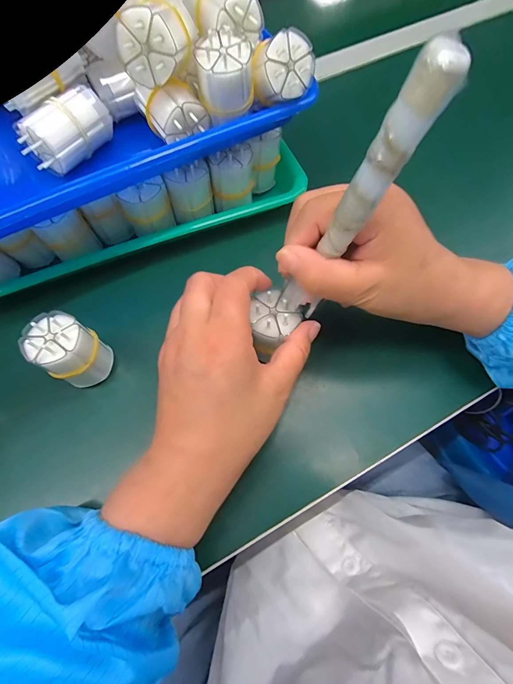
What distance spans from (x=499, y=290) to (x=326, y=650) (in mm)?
259

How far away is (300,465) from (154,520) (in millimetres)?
124

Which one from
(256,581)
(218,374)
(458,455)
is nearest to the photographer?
(218,374)

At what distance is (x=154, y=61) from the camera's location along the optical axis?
0.694 ft

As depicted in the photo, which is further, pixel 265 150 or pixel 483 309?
pixel 265 150

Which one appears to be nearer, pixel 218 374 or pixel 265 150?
pixel 218 374

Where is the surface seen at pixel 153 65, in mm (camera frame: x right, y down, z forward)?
(-66, -177, 213)

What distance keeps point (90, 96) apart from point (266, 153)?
0.14 m

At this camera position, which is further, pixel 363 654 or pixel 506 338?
pixel 506 338

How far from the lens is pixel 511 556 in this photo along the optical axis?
18.0 cm

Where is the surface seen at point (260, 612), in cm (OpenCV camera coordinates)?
(0.3, 21.9, 26.9)

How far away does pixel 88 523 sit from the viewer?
184 millimetres

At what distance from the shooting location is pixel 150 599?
0.16 metres

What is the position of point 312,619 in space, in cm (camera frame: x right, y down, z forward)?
(4.3, 21.5, 25.8)

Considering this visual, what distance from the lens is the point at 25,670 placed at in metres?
0.14

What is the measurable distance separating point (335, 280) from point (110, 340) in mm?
200

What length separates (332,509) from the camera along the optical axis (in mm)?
310

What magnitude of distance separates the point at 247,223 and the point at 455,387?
0.23m

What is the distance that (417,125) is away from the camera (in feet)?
0.42

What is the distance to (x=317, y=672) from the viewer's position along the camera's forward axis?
0.20m

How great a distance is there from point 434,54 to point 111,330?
0.27 metres

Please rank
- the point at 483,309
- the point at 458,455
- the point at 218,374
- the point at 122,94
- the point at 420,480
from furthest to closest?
the point at 458,455 → the point at 420,480 → the point at 122,94 → the point at 483,309 → the point at 218,374

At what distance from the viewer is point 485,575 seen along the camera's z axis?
0.578 feet
